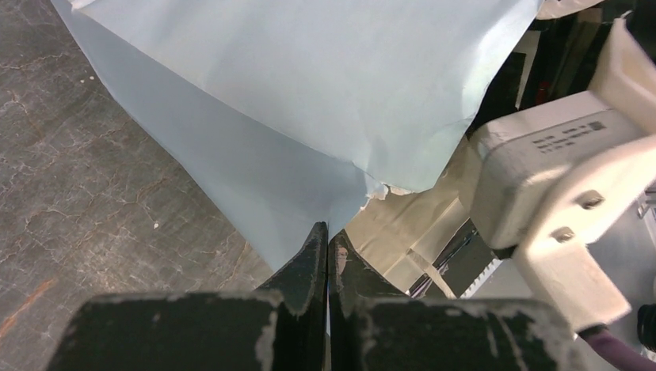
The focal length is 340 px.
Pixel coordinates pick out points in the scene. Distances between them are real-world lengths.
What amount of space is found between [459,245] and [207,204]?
319 millimetres

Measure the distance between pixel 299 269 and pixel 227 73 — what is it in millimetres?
107

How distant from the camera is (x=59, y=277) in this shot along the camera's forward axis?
10.49 inches

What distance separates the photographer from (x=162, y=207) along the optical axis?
11.84 inches

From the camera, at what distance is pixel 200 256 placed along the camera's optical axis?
0.31 metres

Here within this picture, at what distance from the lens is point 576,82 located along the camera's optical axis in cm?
12.4

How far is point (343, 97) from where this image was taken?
129 mm

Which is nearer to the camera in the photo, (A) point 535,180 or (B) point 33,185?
(A) point 535,180

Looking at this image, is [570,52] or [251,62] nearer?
[570,52]

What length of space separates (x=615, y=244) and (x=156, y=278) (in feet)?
2.48

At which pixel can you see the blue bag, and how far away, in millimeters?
[308,90], 136 millimeters

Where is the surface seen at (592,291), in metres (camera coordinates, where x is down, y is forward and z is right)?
(0.033, 0.105, 0.083)

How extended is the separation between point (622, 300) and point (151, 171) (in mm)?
316

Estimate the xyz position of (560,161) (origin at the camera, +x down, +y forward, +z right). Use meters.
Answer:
(-0.006, 0.088, 0.061)

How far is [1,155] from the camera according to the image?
0.26 m

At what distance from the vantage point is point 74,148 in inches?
10.83

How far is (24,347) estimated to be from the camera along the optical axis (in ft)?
0.84

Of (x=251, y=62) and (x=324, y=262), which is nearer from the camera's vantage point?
(x=324, y=262)
